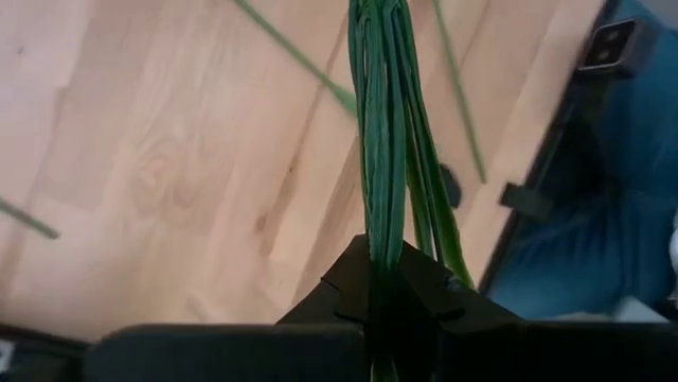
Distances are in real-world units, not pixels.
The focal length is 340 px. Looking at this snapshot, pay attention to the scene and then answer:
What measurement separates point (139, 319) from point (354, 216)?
0.221 metres

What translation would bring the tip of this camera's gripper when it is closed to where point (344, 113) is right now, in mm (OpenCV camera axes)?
(-7, -93, 204)

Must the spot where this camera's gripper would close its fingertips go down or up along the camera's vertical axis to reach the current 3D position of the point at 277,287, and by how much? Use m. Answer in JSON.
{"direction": "down", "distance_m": 0.070}

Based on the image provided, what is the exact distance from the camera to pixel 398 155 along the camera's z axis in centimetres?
8.7

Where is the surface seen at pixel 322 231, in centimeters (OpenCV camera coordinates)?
(-1.8, 3.6, 33.0)

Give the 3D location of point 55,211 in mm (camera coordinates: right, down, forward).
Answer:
(-242, 14, 287)

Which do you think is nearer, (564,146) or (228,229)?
(228,229)

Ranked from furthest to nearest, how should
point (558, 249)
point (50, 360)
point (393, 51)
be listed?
point (558, 249) > point (50, 360) > point (393, 51)

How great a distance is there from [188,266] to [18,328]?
0.148 metres

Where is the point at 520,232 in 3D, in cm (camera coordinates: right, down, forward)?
(19.2, 4.1, 36.6)

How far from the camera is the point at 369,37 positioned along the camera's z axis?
9.3 cm

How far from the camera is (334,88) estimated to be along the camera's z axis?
30.8 cm

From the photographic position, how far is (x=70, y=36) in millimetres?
267

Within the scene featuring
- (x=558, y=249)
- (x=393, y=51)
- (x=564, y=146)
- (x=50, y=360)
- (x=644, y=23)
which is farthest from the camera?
(x=558, y=249)

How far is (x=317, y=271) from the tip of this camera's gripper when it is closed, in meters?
0.236

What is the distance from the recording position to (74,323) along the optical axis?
1.002ft

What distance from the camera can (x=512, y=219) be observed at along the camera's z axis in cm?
36.1

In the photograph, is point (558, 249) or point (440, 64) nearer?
point (440, 64)

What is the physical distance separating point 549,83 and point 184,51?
1.133 feet

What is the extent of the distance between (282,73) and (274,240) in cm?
15.1

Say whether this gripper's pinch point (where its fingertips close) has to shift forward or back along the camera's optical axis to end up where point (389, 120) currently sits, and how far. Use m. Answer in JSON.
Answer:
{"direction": "back", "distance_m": 0.019}

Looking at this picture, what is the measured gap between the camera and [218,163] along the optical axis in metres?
0.303

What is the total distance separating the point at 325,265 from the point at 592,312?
573mm

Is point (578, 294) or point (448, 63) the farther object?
point (578, 294)

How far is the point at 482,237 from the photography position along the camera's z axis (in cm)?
36.1

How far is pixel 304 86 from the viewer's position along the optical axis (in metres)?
0.304
